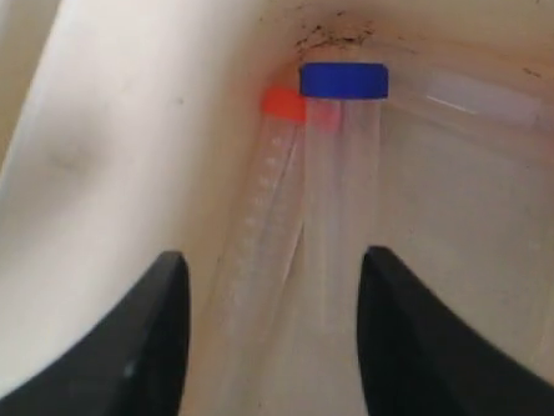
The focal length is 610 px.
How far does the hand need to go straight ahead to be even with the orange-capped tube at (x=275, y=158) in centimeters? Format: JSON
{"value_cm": 15}
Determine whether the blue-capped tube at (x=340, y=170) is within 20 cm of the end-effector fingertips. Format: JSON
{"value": true}
